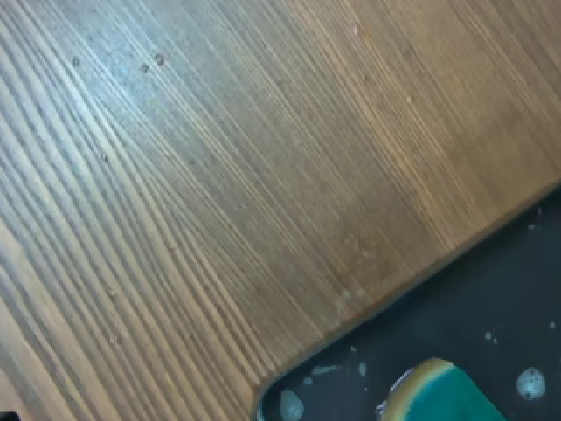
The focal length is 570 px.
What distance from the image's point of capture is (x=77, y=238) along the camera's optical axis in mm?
296

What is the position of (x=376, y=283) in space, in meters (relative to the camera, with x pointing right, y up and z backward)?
(0.056, -0.043, -0.328)

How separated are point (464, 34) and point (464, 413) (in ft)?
0.77

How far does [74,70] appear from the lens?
0.31 metres

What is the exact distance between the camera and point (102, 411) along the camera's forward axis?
0.29m

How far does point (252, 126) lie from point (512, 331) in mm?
200

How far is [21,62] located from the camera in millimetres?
302

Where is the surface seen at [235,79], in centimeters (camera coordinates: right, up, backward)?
(-2.5, 7.3, -32.6)

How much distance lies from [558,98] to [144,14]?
0.878ft

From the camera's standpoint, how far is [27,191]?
29.4 centimetres

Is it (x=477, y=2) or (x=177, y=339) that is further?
(x=477, y=2)

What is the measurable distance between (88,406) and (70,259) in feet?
0.24

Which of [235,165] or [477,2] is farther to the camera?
[477,2]

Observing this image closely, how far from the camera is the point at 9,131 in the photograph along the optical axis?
0.30 metres

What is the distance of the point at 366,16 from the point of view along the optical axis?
350 mm

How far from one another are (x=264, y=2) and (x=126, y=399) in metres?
0.23

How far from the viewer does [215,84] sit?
32.3cm

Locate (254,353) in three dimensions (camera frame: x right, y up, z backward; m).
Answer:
(-0.014, -0.078, -0.307)

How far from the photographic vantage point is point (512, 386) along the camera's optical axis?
334 mm

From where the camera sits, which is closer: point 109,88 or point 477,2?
point 109,88

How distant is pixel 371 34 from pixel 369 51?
0.01 m
